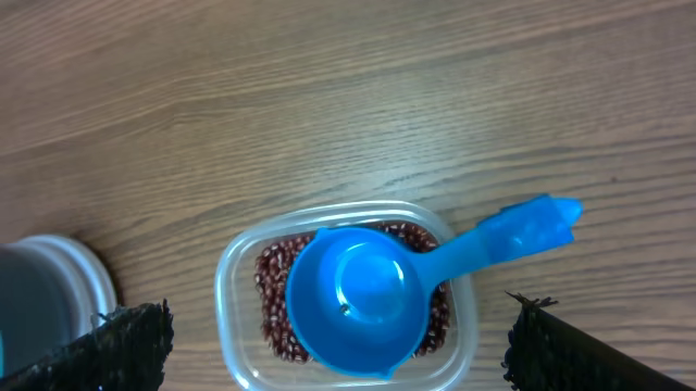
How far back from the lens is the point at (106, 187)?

Approximately 0.342 m.

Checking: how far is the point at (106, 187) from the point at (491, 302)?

Around 0.362 m.

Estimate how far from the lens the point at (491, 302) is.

Close to 0.260 m.

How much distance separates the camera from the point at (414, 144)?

It's roughly 0.278 m from the lens.

